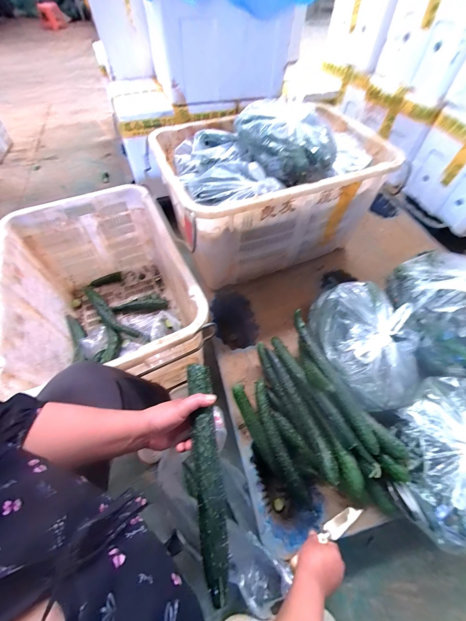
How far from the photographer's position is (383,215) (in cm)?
123.9

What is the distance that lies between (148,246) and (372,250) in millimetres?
921

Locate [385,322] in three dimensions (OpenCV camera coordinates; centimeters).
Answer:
(40.5, 3.2, 70.2)

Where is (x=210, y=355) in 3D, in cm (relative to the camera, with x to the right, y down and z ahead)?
(-7.9, 15.5, 91.4)

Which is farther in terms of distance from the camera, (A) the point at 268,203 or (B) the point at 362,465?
(A) the point at 268,203

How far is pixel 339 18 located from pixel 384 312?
5.347 feet

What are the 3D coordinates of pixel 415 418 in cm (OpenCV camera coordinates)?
(40.1, 23.8, 58.0)

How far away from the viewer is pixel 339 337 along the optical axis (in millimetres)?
674

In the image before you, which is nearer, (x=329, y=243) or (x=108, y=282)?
(x=329, y=243)

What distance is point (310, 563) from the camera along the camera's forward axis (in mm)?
442

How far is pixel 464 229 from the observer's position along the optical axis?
109.5 cm

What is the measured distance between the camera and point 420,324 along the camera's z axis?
685 mm

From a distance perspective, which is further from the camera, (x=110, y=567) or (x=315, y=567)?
(x=315, y=567)

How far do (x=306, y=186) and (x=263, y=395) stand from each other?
554 millimetres

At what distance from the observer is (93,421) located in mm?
369

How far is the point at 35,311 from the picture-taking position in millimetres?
770

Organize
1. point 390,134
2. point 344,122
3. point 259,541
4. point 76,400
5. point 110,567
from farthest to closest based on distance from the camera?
point 390,134 > point 344,122 > point 259,541 > point 76,400 > point 110,567

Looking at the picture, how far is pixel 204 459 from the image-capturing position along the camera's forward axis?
37.6 cm

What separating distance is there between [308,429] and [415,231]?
104.5 centimetres

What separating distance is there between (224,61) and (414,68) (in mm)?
805

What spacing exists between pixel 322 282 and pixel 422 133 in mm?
826

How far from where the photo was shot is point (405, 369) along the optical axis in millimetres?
639

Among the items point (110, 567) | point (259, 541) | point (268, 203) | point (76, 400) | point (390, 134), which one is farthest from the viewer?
point (390, 134)
